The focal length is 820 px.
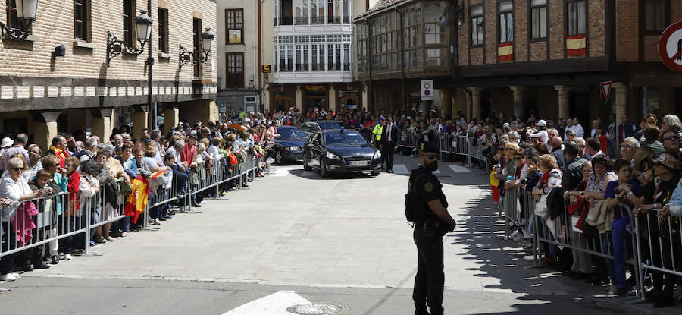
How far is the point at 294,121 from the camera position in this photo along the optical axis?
161ft

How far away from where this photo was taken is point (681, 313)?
7695 mm

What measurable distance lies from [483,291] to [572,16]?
22.3 m

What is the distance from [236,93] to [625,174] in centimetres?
5332

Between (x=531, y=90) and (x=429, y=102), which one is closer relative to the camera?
(x=531, y=90)

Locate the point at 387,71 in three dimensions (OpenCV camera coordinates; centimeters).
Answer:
(236, -434, 4150)

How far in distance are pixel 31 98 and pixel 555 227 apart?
36.5ft

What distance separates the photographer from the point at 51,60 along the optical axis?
56.9ft

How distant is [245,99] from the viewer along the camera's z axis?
60.6 meters

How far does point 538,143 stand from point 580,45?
17220 millimetres

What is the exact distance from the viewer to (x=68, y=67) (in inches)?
718

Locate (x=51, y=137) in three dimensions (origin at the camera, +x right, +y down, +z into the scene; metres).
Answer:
(-6.12, -0.43, 17.28)

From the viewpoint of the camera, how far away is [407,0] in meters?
38.1

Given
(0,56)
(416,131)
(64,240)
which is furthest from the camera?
(416,131)

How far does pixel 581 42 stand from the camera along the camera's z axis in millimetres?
28812

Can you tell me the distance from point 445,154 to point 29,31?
16.8m

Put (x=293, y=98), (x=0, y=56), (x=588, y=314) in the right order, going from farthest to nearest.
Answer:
(x=293, y=98) > (x=0, y=56) > (x=588, y=314)

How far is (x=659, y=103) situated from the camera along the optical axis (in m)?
26.8

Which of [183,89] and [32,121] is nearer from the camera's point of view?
[32,121]

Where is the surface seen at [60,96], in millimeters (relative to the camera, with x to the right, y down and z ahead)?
(-6109, -1319, 17797)

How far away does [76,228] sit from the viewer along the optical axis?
1141 cm

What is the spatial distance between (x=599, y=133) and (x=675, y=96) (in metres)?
6.12

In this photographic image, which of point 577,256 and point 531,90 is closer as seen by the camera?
point 577,256
